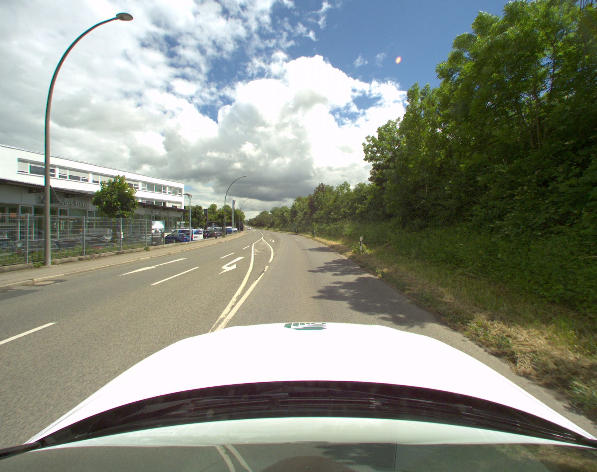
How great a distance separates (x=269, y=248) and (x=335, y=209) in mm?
19208

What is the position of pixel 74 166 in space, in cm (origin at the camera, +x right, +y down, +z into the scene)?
(-3161, -967, 3610)

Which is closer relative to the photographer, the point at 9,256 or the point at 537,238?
the point at 537,238

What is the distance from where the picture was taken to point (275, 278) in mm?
7714

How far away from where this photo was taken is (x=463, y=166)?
7.91 meters

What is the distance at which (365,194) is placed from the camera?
24.1m

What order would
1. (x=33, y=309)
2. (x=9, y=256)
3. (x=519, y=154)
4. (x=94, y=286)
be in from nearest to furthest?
(x=33, y=309), (x=519, y=154), (x=94, y=286), (x=9, y=256)

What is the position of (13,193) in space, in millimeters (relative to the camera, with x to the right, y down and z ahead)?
(-22463, -3303, 20315)

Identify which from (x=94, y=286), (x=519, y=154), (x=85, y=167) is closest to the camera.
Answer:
(x=519, y=154)

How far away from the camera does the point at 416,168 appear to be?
10.6 meters

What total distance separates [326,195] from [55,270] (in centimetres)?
3780

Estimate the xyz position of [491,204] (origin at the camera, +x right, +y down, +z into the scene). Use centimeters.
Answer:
(527, -86, 684)

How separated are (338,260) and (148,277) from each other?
7.40 metres

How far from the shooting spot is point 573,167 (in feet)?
17.0

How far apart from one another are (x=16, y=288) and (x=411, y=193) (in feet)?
45.5

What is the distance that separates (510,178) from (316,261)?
290 inches

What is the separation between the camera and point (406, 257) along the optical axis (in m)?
9.73

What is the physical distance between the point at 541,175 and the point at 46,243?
1635 cm

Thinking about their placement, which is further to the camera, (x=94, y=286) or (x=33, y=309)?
(x=94, y=286)

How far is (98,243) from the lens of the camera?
13.3m

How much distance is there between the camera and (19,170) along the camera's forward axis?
31.0 metres

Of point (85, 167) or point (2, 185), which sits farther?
point (85, 167)

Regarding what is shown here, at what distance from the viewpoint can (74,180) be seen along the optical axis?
36552 mm
